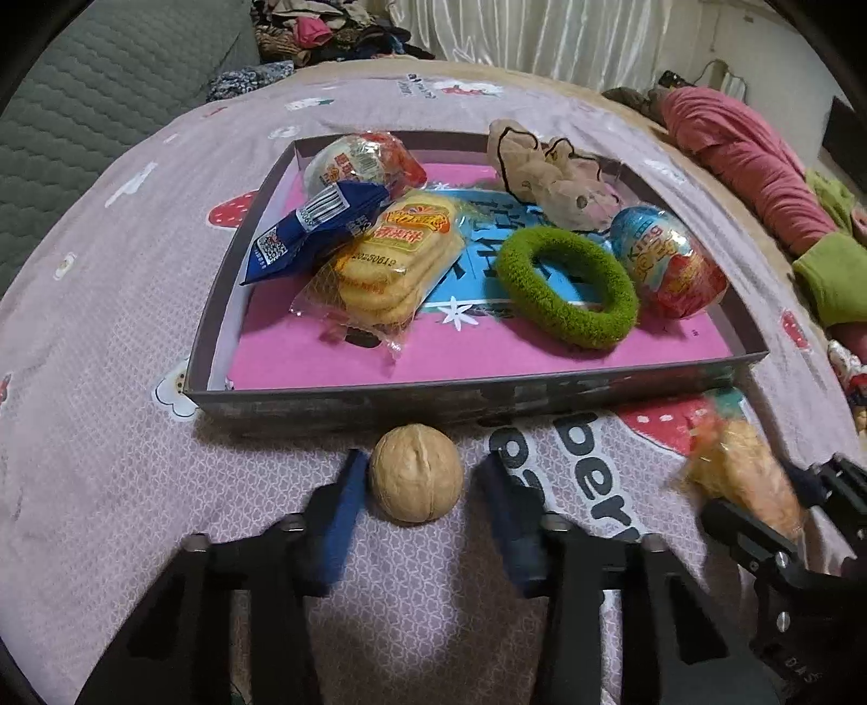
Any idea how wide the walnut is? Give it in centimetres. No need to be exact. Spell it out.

Three centimetres.

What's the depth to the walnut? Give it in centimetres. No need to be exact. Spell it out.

Ten centimetres.

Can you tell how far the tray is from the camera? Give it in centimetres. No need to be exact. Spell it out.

Eleven centimetres.

